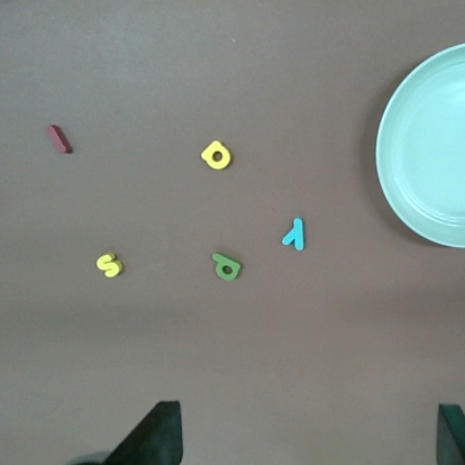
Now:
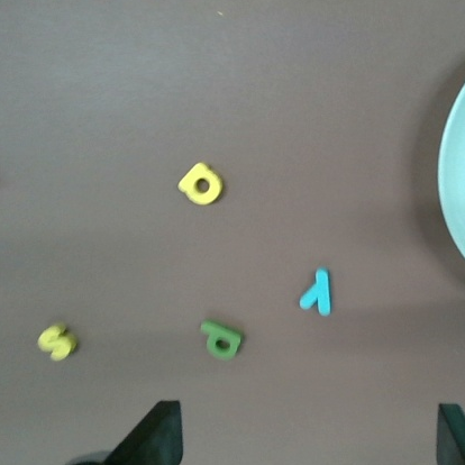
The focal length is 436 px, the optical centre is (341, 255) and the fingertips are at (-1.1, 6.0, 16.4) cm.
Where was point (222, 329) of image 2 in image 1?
[227, 259]
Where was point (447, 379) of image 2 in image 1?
[387, 301]
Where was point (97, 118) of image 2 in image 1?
[146, 107]
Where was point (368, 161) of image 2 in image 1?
[331, 143]
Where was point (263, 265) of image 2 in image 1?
[257, 213]
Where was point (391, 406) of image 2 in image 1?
[347, 321]
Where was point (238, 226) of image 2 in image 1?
[241, 185]
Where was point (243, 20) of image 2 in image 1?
[248, 46]
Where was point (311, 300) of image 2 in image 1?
[290, 239]
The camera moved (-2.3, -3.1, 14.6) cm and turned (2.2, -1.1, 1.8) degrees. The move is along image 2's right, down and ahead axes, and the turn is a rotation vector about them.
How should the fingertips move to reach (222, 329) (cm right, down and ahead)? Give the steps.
Match in image 1: (227, 259)
Lens distortion: small
With the camera's turn undone = (227, 259) rotated by (-2.2, 1.1, -1.8) degrees = (236, 279)
Shift in y = 279 − 329 = -50 px
Pixels from centre = 279 − 255 = 24 px
Depth = (focal length × move down − pixels from centre × move ahead) / shift = (436 × (-3.1) − 24 × 14.6) / (-50) = (-1351.6 − 350.4) / (-50) = -1702 / (-50) = 34.0 cm
Right of the camera = (x − centre x) × depth / focal length = (222 − 341) × 34.0 / 436 = -9.3 cm
Down from the camera = (y − centre y) × depth / focal length = (329 − 255) × 34.0 / 436 = 5.8 cm
From the fingertips = (right, down, depth) − fingertips = (-9.3, 5.8, 34.0) − (-1.1, 6.0, 16.4) = (-8.2, -0.2, 17.6) cm
Is that point where the fingertips would close? no
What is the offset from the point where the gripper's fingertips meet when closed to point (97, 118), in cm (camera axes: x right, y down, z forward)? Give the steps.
Match in image 1: (146, 107)
Lens distortion: small
With the camera's turn undone = (146, 107) rotated by (-2.2, 1.1, -1.8) degrees = (154, 132)
Shift in x = 154 − 97 = 57 px
Pixels from centre = 154 − 341 = -187 px
Depth = (focal length × move right − pixels from centre × move ahead) / shift = (436 × (-2.3) − (-187) × 14.6) / 57 = (-1002.8 − (-2730.2)) / 57 = 1727.4 / 57 = 30.3 cm
Right of the camera ≈ -17.2 cm
Down from the camera ≈ -9.7 cm
From the fingertips = (right, down, depth) − fingertips = (-17.2, -9.7, 30.3) − (-1.1, 6.0, 16.4) = (-16.1, -15.7, 13.9) cm
Is that point where the fingertips would close? no
